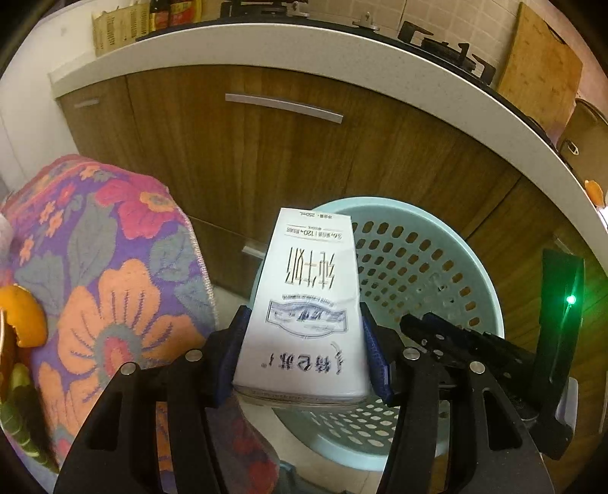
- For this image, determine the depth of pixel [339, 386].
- 0.081 m
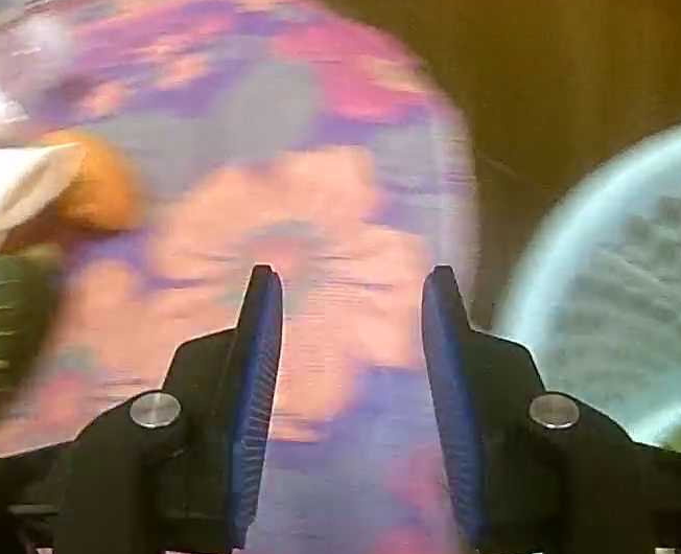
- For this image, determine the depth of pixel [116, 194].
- 0.245 m
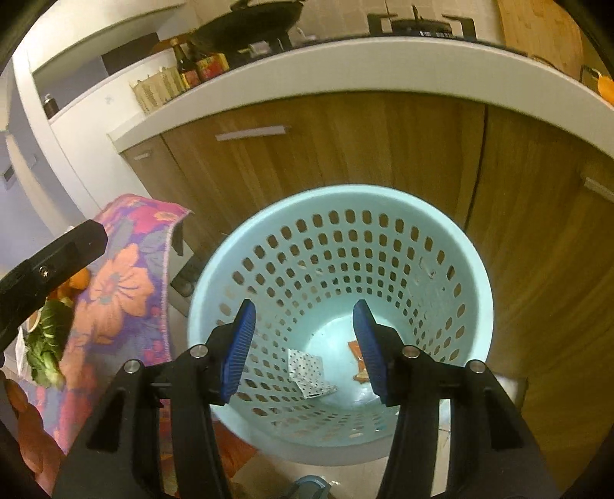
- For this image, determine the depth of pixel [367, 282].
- 0.361 m
